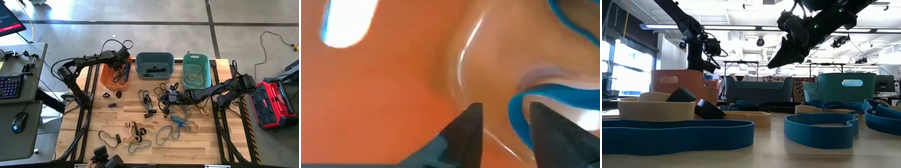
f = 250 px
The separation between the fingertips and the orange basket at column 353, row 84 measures 8.2 centimetres.
